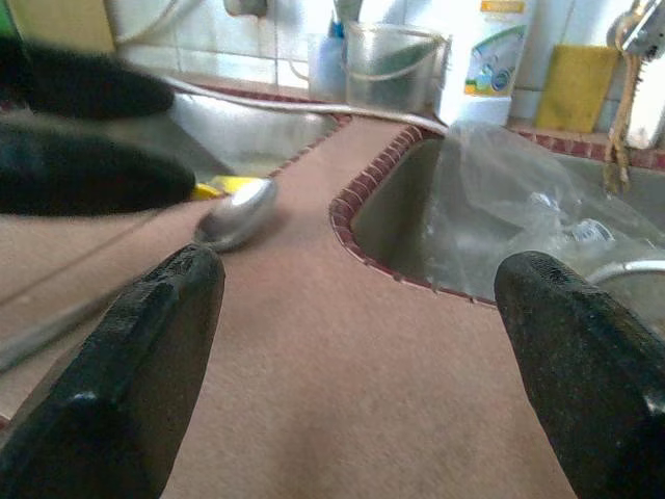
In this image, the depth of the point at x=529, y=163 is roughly four hundred forty-nine millimetres.
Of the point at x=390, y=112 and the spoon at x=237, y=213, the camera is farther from the point at x=390, y=112.
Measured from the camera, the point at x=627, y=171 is four hundred forty-six millimetres away.
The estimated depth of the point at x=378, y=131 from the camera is four hundred seventy millimetres.
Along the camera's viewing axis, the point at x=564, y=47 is four hundred sixty-seven millimetres out.
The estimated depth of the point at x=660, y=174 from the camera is four hundred thirty-eight millimetres.
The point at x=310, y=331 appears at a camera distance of one hundred ninety-eight millimetres.
